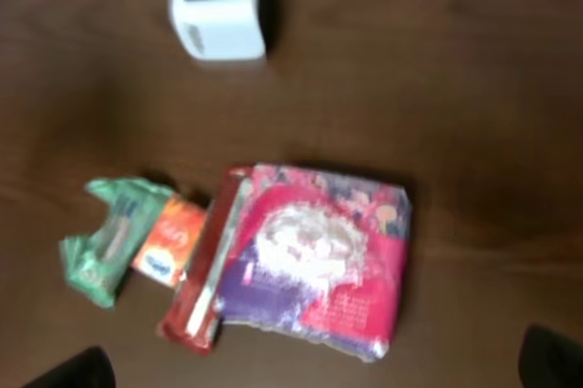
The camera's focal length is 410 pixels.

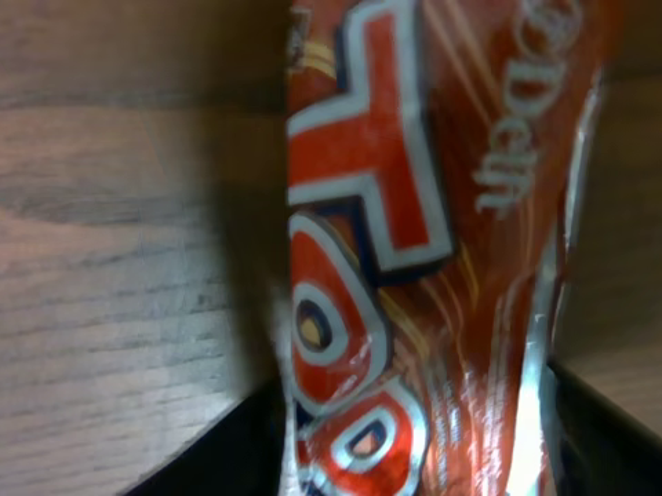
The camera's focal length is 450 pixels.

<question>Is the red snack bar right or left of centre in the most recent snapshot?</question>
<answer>right</answer>
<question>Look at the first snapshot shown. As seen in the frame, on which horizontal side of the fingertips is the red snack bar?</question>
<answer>left</answer>
